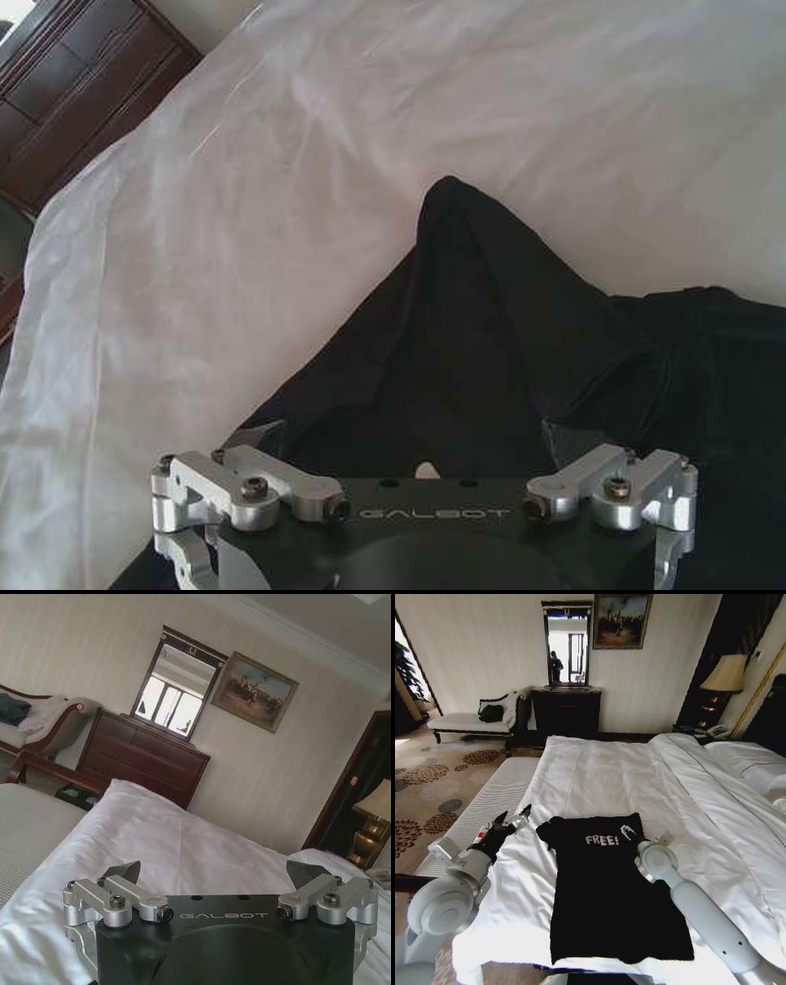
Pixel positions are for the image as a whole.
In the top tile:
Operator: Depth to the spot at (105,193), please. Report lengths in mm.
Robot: 1073
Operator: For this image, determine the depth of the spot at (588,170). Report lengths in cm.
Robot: 37.0
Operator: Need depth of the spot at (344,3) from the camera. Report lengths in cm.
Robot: 81.0
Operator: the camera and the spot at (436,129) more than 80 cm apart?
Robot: no
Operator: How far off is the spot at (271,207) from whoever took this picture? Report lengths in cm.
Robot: 59.8
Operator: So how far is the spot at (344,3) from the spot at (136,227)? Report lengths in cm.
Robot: 46.3
